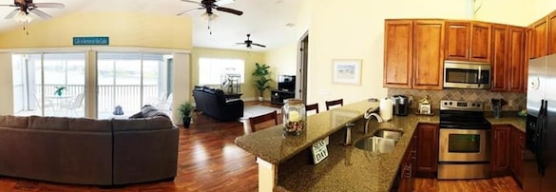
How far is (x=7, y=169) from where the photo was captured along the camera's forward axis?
373 cm

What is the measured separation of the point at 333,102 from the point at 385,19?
4.31 ft

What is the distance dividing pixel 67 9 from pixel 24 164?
13.3 ft

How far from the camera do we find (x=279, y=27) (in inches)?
358

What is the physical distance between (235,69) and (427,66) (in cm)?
948

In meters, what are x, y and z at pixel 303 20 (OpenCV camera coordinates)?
(0.52, -1.53, 6.55)

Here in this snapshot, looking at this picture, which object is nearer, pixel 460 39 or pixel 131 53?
pixel 460 39

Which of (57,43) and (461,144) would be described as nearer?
(461,144)

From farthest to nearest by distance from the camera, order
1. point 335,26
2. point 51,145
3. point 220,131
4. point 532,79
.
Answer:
point 220,131 → point 335,26 → point 51,145 → point 532,79

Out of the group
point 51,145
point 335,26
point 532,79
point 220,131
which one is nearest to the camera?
point 532,79

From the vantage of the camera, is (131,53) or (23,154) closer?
(23,154)

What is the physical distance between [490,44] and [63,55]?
826 cm

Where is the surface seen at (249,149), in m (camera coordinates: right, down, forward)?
(-0.14, 0.27, 1.61)

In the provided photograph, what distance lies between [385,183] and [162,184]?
2.95 m

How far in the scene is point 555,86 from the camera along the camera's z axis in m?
2.42

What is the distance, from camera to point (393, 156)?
81.4 inches

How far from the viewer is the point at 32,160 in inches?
143

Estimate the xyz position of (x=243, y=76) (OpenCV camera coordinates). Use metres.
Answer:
(-1.39, -0.79, 13.11)

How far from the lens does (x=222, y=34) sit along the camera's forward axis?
31.8ft

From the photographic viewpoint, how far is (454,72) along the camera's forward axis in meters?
4.06

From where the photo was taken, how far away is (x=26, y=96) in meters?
7.89

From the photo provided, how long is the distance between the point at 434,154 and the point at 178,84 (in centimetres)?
558

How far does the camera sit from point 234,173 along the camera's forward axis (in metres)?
4.17
